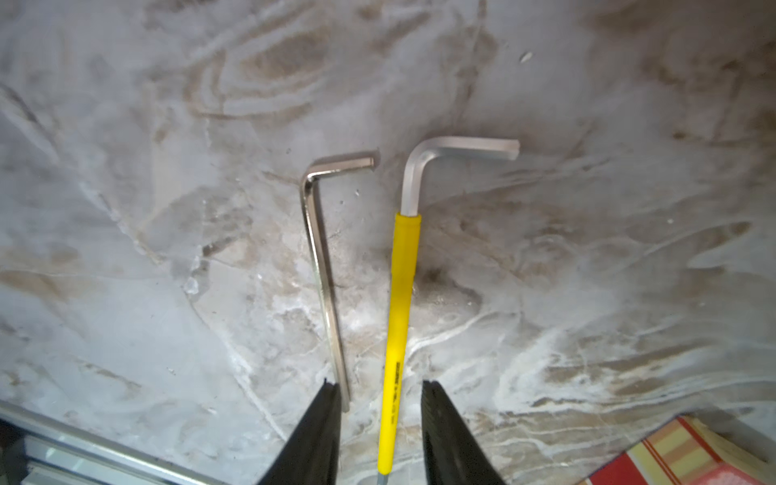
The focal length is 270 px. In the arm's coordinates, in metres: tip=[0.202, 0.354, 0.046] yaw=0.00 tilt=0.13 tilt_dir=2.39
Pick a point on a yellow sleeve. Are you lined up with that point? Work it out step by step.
Yellow sleeve: at (398, 315)
Where the gripper would land: (389, 347)
Gap right in the image: about 0.003 m
Gap up in the image: about 0.016 m
Image right, in the arm's axes = (cos(yaw), sin(yaw)) = (cos(0.00), sin(0.00)) = (1.000, 0.000)
Image up, in the arm's axes = (-sin(yaw), cos(yaw)) = (0.000, 1.000)
Move = gap right * image right + gap up * image up = 0.003 * (1.000, 0.000) + 0.016 * (0.000, 1.000) = (0.003, 0.016) m
Goal = tip + move = (0.202, 0.354) + (0.003, 0.016) = (0.205, 0.370) m
Distance to move = sqrt(0.003^2 + 0.016^2) = 0.016 m
Lined up (within 0.02 m)? 0.016 < 0.02, so yes
